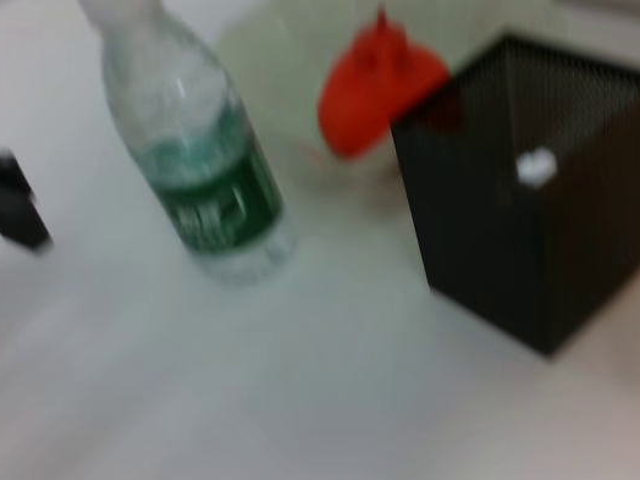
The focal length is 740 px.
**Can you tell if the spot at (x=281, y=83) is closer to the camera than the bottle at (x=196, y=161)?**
No.

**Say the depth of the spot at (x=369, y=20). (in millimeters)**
I'd say 522 mm.

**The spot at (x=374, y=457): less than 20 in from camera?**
Yes.

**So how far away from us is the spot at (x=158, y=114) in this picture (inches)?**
Roughly 12.8 in from the viewpoint.

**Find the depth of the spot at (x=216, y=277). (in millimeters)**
Looks like 409 mm.

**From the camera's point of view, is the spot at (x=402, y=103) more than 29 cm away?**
Yes.

